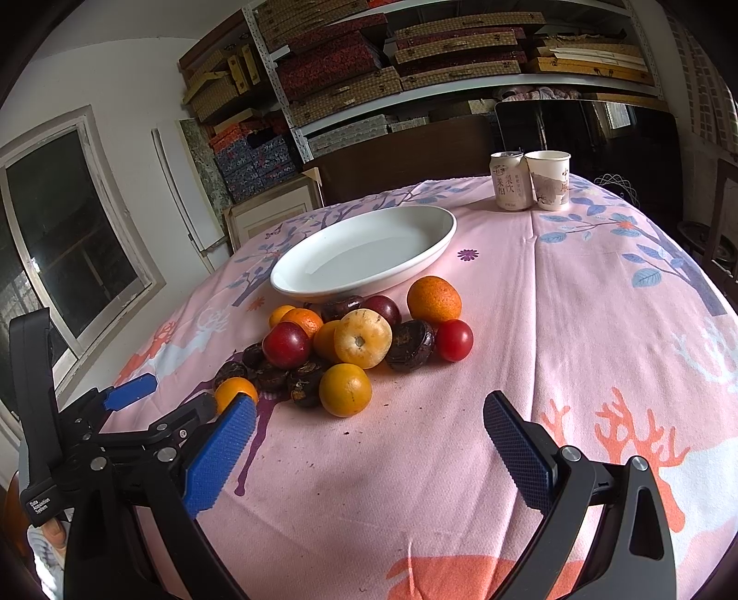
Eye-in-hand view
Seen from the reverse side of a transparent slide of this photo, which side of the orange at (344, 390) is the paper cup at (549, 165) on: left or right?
left
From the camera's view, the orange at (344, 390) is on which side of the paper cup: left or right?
left
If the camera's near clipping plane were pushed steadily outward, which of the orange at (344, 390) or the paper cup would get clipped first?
the orange
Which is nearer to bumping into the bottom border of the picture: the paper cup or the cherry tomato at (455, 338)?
the cherry tomato
